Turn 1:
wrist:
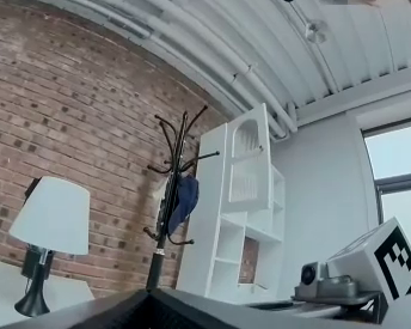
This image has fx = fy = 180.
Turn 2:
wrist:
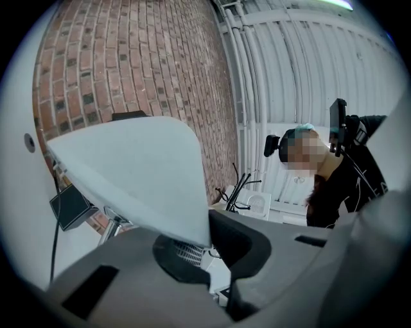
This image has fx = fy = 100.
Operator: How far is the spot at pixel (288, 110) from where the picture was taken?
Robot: 47.1 inches
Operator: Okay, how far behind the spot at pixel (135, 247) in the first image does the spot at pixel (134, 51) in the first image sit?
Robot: 17.7 inches
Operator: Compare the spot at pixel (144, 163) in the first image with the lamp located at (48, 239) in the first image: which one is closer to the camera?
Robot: the lamp located at (48, 239) in the first image
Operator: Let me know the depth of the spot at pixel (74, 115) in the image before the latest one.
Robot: 33.8 inches
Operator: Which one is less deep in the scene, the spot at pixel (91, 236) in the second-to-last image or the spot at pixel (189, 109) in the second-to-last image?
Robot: the spot at pixel (91, 236) in the second-to-last image
